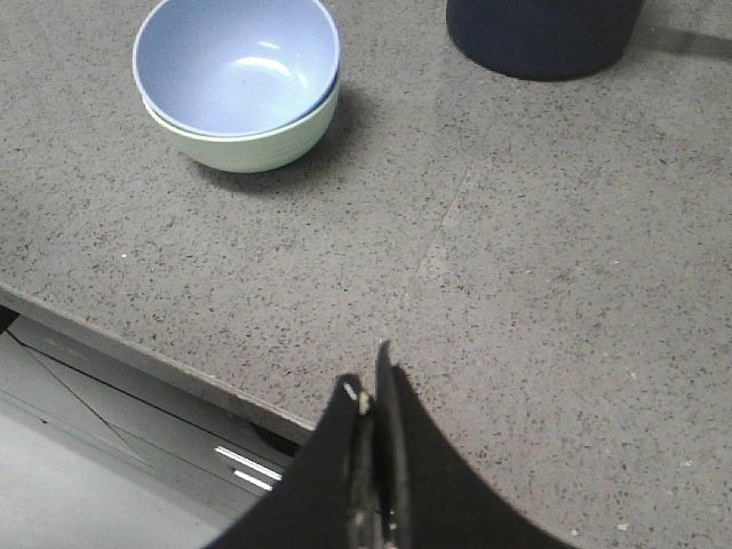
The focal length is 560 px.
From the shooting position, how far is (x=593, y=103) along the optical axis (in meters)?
0.446

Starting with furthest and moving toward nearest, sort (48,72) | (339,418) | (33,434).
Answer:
1. (33,434)
2. (48,72)
3. (339,418)

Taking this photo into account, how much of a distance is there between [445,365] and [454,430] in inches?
1.45

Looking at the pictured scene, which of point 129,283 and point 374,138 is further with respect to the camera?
point 374,138

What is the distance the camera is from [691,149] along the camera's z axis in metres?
0.412

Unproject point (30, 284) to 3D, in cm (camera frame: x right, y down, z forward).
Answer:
(-20.7, 1.4, 35.4)

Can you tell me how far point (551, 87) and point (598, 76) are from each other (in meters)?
0.043

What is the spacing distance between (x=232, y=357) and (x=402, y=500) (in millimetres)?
262

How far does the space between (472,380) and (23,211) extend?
323mm

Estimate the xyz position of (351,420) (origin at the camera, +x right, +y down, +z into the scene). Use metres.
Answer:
(-0.002, 0.026, 0.092)

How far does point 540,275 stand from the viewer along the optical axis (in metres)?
0.349

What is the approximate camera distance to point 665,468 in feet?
0.911

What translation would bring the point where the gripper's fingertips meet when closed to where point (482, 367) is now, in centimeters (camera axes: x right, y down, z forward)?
(6.3, 2.7, 19.6)

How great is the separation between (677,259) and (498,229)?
0.361 ft

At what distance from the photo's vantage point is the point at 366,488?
0.088 m

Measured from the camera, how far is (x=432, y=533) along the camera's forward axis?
0.206 ft

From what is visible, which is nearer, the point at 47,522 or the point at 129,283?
the point at 129,283

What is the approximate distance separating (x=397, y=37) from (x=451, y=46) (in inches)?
1.96

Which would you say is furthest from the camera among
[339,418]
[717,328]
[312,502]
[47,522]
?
[47,522]

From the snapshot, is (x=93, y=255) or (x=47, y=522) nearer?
(x=93, y=255)

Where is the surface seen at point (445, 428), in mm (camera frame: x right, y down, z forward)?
(43, 87, 293)

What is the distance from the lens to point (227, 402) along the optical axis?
1.048ft

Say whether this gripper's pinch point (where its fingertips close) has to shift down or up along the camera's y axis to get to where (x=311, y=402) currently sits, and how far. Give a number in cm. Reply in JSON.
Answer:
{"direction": "down", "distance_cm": 4.4}

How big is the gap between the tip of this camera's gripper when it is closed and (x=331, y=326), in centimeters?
21.5

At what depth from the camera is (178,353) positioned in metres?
0.322

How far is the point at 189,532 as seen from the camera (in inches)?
38.50

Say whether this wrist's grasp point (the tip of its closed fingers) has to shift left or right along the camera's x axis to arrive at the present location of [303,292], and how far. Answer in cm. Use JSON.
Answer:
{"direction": "left", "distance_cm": 3.9}
